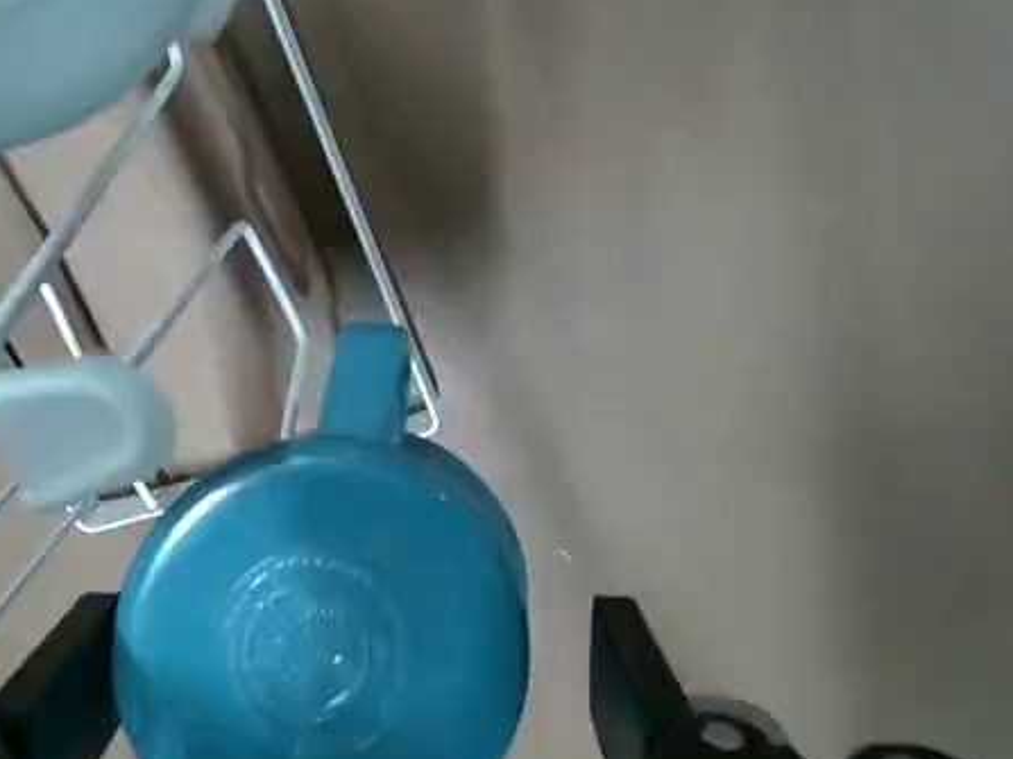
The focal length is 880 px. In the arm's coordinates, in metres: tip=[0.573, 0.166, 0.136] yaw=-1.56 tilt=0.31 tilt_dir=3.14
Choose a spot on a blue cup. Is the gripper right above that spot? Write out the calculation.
Blue cup: pixel (322, 658)
Where the gripper would land: (365, 616)
Gap right in the image ≈ -0.004 m
Gap up in the image ≈ 0.018 m (measured in the arm's xy plane; from this camera angle, the point appears below the landing spot)
Image right, in the arm's axes = (cos(yaw), sin(yaw)) = (cos(-1.56), sin(-1.56)) = (0.011, -1.000)
Image up, in the arm's axes = (-sin(yaw), cos(yaw)) = (1.000, 0.011)
Move = gap right * image right + gap up * image up = -0.004 * (0.011, -1.000) + 0.018 * (1.000, 0.011) = (0.018, 0.004) m
Goal = tip + move = (0.573, 0.166) + (0.018, 0.004) = (0.591, 0.170) m
Distance to move = sqrt(0.018^2 + 0.004^2) = 0.018 m
Lined up (within 0.02 m)? 0.018 < 0.02, so yes
